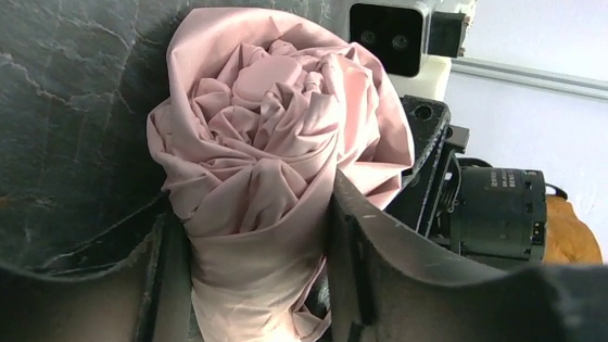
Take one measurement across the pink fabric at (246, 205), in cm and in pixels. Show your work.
Real size ≈ 10.6 cm
Opposite edges: (197, 317), (324, 28)
Apparent size = √((324 - 197)² + (317 - 28)²) = 316 px
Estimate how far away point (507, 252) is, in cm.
25.7
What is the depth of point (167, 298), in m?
0.095
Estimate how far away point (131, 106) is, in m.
0.119
